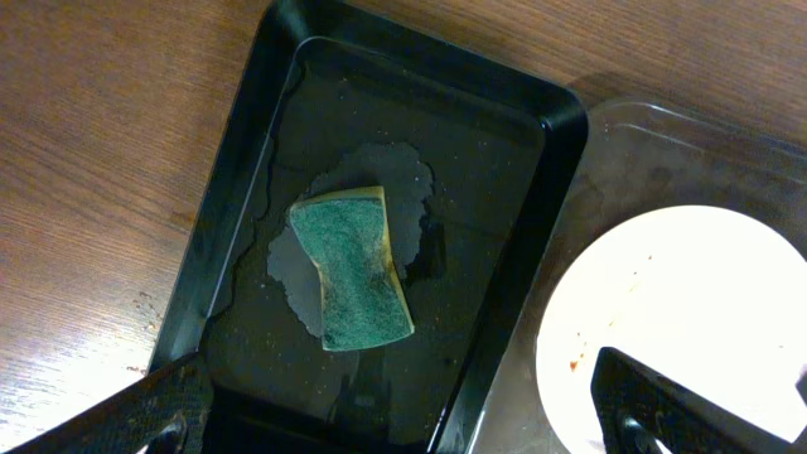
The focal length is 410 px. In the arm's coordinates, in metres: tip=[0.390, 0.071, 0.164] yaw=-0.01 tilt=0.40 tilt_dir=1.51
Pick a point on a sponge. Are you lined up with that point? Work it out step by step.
Sponge: at (341, 227)
Spot straight below the gripper: (397, 268)
Offset right in the image ≈ -0.033 m
Offset up in the image ≈ 0.027 m
Image right, in the arm's axes = (cos(yaw), sin(yaw)) = (cos(-0.01), sin(-0.01)) = (1.000, -0.010)
Image up, in the arm's axes = (-sin(yaw), cos(yaw)) = (0.010, 1.000)
Move = offset right × image right + offset up × image up = -0.033 × (1.000, -0.010) + 0.027 × (0.010, 1.000) = (-0.033, 0.027) m
Target = tip + move = (0.390, 0.071) + (-0.033, 0.027) = (0.357, 0.098) m
Length of the move = √((-0.033)² + 0.027²) = 0.043 m
Lined up (within 0.02 m)? 0.043 ≥ 0.02, so no
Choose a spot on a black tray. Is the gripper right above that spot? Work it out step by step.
Black tray: at (354, 82)
Spot straight below the gripper: (397, 268)
Offset right in the image ≈ -0.028 m
Offset up in the image ≈ 0.117 m
Image right, in the arm's axes = (cos(yaw), sin(yaw)) = (cos(-0.01), sin(-0.01)) = (1.000, -0.010)
Image up, in the arm's axes = (-sin(yaw), cos(yaw)) = (0.010, 1.000)
Move = offset right × image right + offset up × image up = -0.028 × (1.000, -0.010) + 0.117 × (0.010, 1.000) = (-0.027, 0.117) m
Target = tip + move = (0.390, 0.071) + (-0.027, 0.117) = (0.363, 0.188) m
Length of the move = √((-0.027)² + 0.117²) = 0.120 m
Lined up (within 0.02 m)? 0.120 ≥ 0.02, so no
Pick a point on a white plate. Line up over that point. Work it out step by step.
White plate: at (682, 290)
Spot straight below the gripper: (397, 268)
Offset right in the image ≈ 0.191 m
Offset up in the image ≈ -0.017 m
Image right, in the arm's axes = (cos(yaw), sin(yaw)) = (cos(-0.01), sin(-0.01)) = (1.000, -0.010)
Image up, in the arm's axes = (-sin(yaw), cos(yaw)) = (0.010, 1.000)
Move = offset right × image right + offset up × image up = 0.191 × (1.000, -0.010) + (-0.017) × (0.010, 1.000) = (0.191, -0.019) m
Target = tip + move = (0.390, 0.071) + (0.191, -0.019) = (0.581, 0.052) m
Length of the move = √(0.191² + (-0.019)²) = 0.192 m
Lined up before the move (within 0.02 m)? 0.192 ≥ 0.02, so no
